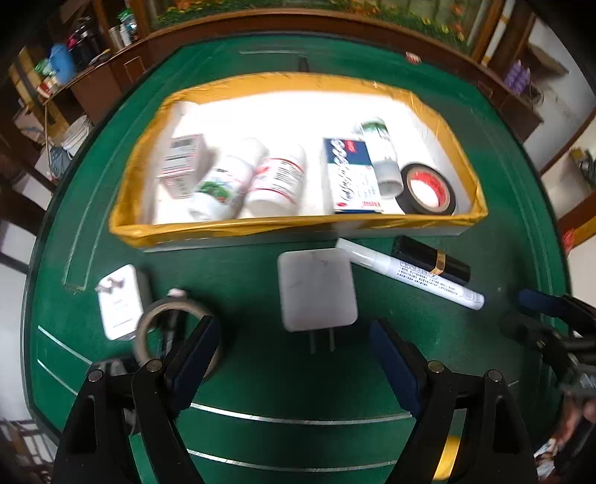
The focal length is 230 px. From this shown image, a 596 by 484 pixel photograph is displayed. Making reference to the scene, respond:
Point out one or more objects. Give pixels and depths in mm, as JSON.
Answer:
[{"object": "yellow-taped box", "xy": [298, 223], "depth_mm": 124}, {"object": "square white charger", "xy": [316, 289], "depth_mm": 134}]

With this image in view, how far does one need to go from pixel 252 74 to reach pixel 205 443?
43.8 cm

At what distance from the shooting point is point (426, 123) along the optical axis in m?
0.190

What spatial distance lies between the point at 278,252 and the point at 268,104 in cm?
17.9

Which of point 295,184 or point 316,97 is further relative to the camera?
point 316,97

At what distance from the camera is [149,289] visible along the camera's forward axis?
0.150 metres

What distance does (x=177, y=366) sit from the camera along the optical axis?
0.069 meters

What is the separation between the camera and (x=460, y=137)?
0.232 m

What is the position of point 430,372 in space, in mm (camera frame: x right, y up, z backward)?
(51, -44, -66)

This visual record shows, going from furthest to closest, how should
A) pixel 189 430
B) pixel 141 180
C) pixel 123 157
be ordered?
pixel 123 157
pixel 141 180
pixel 189 430

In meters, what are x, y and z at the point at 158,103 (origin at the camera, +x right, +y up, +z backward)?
(-0.204, 0.229, -0.241)

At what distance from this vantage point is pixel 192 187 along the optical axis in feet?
0.540

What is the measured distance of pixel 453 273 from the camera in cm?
14.7

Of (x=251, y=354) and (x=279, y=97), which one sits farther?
(x=279, y=97)

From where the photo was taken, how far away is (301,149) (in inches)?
6.67

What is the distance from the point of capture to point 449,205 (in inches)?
6.45

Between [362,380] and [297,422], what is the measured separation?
0.176 feet

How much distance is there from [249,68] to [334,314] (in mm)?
376
